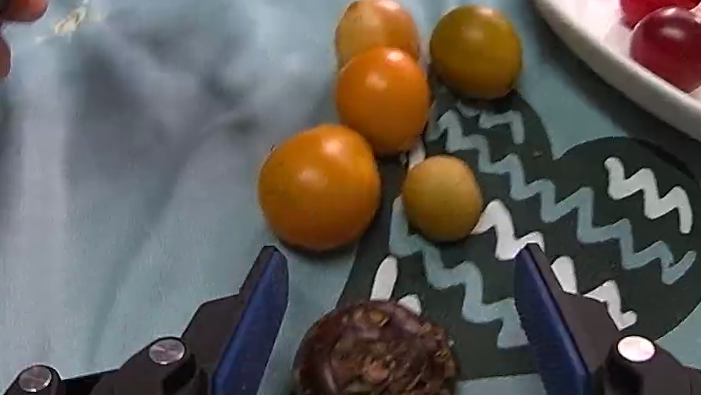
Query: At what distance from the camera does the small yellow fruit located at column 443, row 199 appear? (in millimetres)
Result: 150 millimetres.
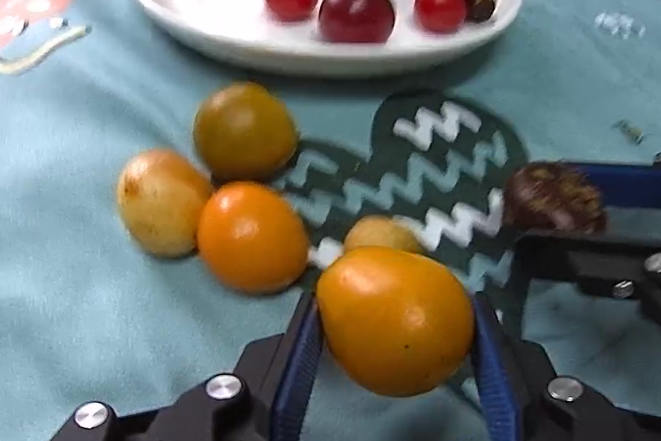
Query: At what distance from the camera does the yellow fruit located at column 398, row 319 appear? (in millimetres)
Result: 100 millimetres.
